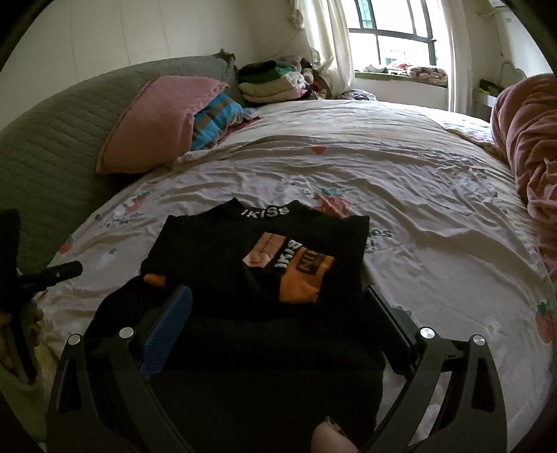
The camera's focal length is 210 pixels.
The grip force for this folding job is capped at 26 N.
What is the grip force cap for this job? 26 N
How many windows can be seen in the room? There is one window in view.
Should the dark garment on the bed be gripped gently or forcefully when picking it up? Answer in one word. Gently
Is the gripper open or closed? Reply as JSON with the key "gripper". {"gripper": "open"}
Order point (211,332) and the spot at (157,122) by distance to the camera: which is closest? point (211,332)
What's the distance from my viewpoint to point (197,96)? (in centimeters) 77.6 centimeters
